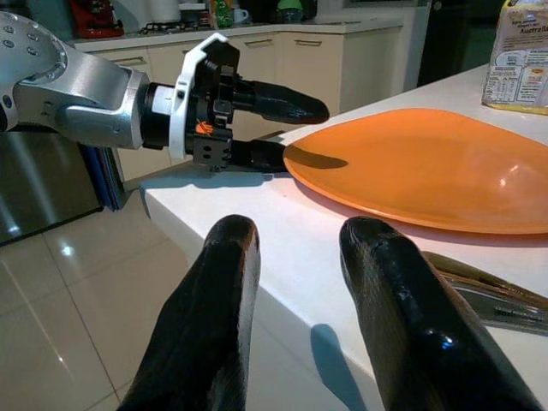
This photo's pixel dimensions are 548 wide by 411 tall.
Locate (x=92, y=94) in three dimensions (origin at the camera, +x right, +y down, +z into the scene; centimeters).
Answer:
(-11.9, -7.0, 22.6)

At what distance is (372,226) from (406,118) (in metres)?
0.311

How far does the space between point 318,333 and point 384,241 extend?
0.089 metres

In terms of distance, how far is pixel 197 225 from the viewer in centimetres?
22.9

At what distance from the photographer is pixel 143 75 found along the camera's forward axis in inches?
10.00

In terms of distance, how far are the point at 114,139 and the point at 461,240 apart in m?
0.237

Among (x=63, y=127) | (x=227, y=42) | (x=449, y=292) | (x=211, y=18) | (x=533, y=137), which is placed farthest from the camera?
(x=211, y=18)

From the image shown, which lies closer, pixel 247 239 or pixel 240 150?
pixel 247 239

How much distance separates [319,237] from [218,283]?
149 mm

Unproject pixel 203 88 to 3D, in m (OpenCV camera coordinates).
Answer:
(-0.051, -0.081, 0.250)

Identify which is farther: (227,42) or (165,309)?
(227,42)

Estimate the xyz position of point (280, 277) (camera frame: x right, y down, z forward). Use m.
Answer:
(0.004, 0.041, 0.182)

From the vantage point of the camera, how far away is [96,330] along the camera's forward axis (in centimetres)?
105.0

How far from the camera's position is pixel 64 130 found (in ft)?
0.778

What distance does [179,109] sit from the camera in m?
0.243

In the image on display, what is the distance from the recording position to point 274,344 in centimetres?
18.8

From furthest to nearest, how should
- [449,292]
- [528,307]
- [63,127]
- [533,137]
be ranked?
1. [533,137]
2. [63,127]
3. [528,307]
4. [449,292]

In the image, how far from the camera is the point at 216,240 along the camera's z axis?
84mm

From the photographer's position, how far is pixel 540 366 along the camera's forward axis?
0.133 metres

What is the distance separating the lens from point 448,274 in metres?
0.173

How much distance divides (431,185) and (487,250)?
0.076 meters

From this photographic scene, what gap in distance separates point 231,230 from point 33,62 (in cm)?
20.9
